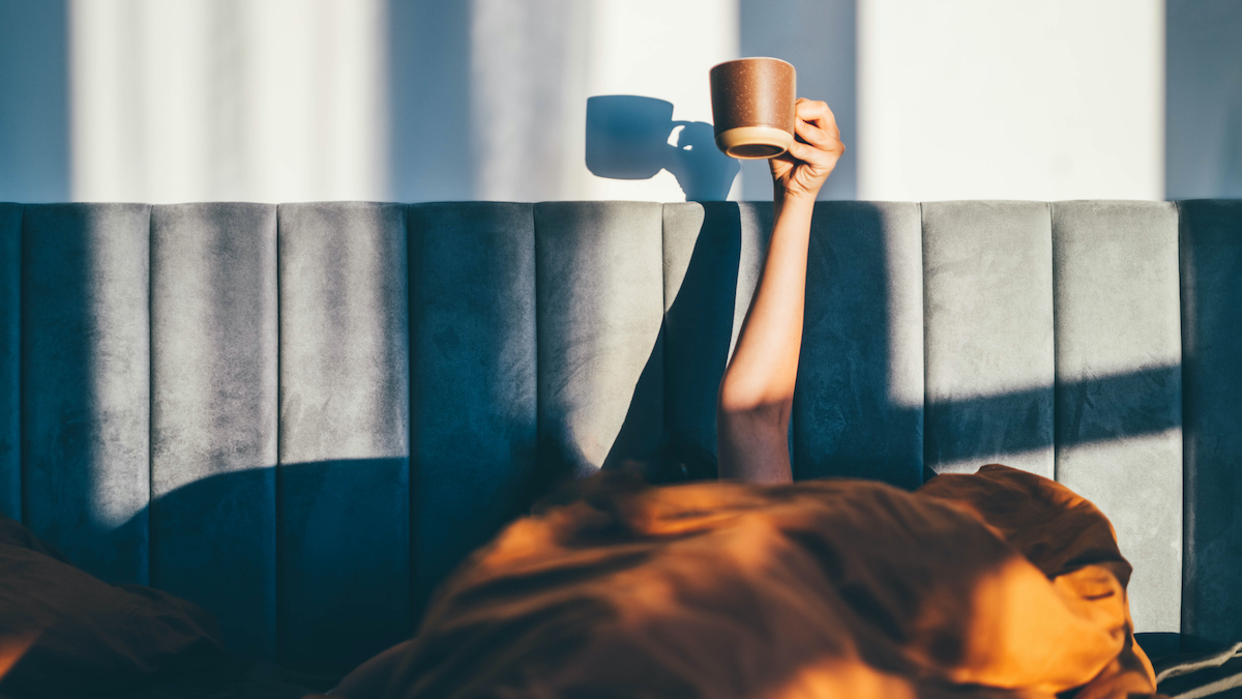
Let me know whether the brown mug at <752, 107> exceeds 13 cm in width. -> nope
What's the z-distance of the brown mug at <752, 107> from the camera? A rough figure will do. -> Around 68 cm.
